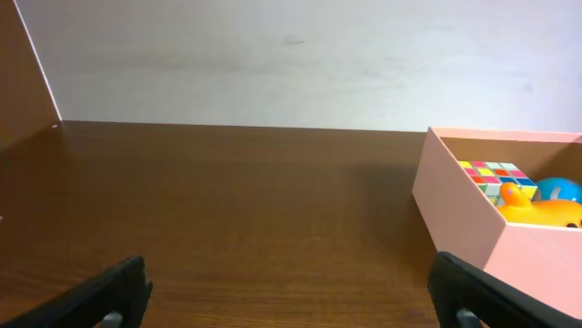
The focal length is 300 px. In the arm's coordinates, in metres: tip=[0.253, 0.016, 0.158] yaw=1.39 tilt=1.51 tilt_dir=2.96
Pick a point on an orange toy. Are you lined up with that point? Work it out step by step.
Orange toy: at (558, 212)
Where the gripper would land, going straight down: below the picture
Offset right in the picture: about 0.266 m
Offset up in the picture: about 0.163 m
Picture right, in the arm's axes = (cos(yaw), sin(yaw)) = (cos(1.39), sin(1.39)) = (0.180, 0.984)
Picture up, in the arm's axes = (-sin(yaw), cos(yaw)) = (-0.984, 0.180)
Move = offset right * picture right + offset up * picture up = 0.266 * (0.180, 0.984) + 0.163 * (-0.984, 0.180) = (-0.113, 0.291) m
Goal = tip + move = (0.253, 0.016) + (-0.113, 0.291) = (0.140, 0.307) m
Distance to move = sqrt((-0.113)^2 + 0.291^2) = 0.312 m
Lined up (within 0.02 m)? 0.312 >= 0.02, so no
